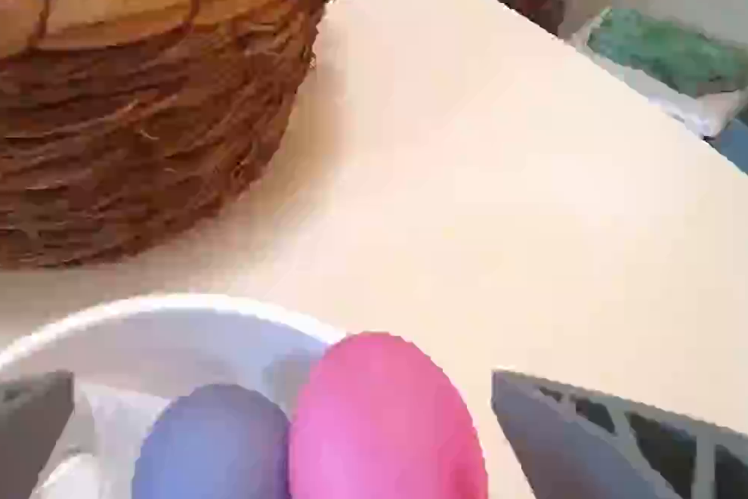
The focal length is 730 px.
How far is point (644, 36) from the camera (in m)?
1.225
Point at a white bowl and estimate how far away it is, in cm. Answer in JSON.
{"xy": [166, 344], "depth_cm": 19.5}
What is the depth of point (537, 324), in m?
0.258
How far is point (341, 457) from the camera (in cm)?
14.2
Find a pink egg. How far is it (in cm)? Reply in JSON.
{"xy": [388, 469], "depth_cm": 13.7}
